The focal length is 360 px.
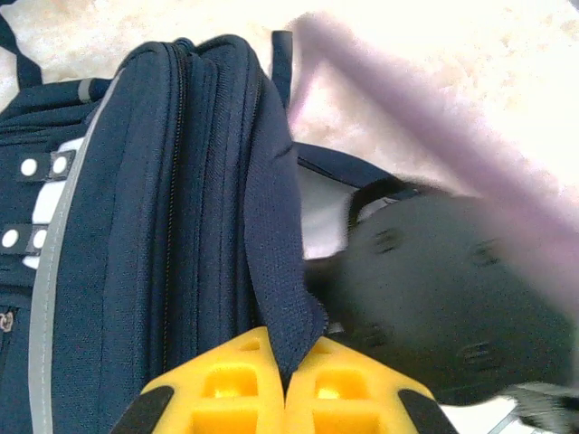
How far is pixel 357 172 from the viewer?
0.378 metres

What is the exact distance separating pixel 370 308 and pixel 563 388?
4.9 centimetres

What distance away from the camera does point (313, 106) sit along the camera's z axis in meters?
0.423

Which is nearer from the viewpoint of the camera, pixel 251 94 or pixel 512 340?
pixel 512 340

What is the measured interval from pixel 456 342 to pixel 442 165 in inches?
14.56

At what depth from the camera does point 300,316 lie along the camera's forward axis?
0.080m

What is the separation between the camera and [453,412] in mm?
377

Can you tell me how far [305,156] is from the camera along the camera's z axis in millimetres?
378

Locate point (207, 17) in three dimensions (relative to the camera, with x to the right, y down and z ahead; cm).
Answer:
(-9.3, -24.9, 43.3)

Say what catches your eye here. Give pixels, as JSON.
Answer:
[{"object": "blurred lilac cable", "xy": [425, 118]}, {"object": "student bag", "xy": [137, 254]}]

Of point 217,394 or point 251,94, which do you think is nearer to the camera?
point 217,394

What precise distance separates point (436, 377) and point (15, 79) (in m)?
0.509

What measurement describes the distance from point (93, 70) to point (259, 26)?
20.4cm

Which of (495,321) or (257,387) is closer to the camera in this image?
(257,387)

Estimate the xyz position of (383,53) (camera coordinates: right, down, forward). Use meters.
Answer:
(0.124, -0.207, 0.441)

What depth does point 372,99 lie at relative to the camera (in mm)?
430

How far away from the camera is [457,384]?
0.310 ft

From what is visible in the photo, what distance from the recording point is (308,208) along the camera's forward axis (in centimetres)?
39.6
